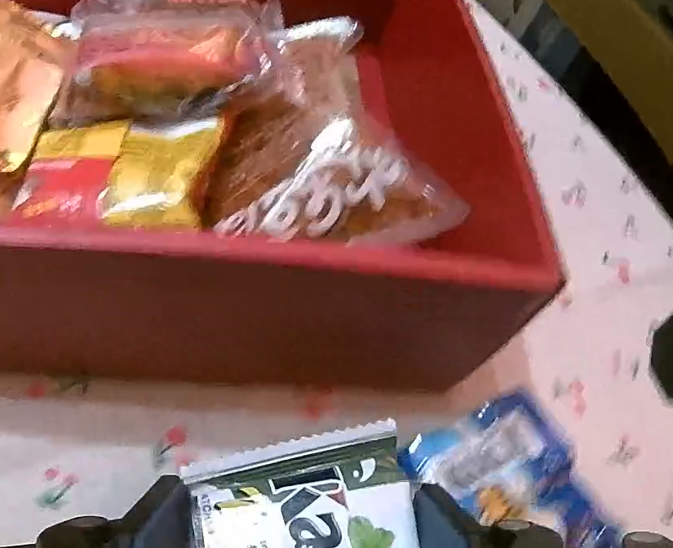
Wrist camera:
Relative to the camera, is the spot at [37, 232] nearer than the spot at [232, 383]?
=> yes
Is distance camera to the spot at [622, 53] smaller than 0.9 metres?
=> yes
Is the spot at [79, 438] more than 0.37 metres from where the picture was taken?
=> no
